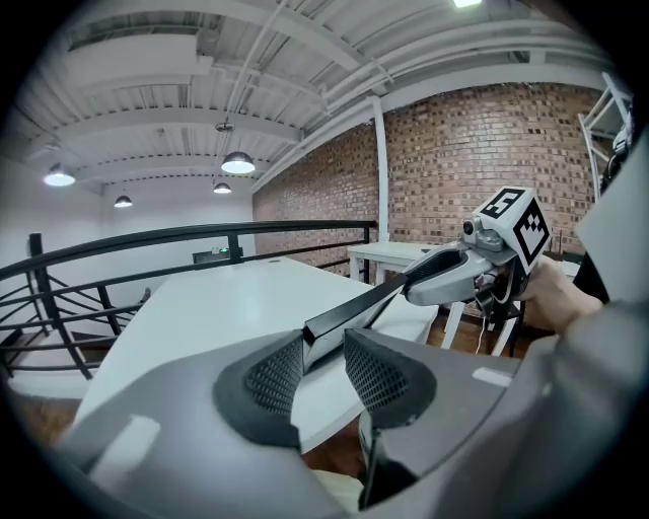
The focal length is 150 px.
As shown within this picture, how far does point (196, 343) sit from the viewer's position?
0.187m

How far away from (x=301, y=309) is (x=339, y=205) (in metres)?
2.276

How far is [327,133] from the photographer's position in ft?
7.350

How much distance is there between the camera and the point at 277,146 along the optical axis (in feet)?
10.960

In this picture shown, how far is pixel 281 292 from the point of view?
0.404m

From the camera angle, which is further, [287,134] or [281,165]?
[281,165]

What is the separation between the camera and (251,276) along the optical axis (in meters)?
0.551

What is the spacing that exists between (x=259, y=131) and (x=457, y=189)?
3144 millimetres

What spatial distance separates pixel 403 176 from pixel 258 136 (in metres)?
3.233

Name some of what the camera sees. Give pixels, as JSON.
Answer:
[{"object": "brick wall", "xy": [456, 162]}]

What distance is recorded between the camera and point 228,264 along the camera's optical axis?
33.66 inches

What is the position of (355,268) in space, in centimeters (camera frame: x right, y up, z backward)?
(24.5, -9.5, -120.7)

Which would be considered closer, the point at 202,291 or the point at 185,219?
the point at 202,291

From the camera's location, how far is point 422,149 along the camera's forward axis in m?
1.289

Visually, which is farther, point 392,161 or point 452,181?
point 392,161

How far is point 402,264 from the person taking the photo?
36.19 inches

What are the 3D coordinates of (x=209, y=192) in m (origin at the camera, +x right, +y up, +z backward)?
(-4.154, 2.318, -4.485)

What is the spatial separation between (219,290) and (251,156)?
4.808m
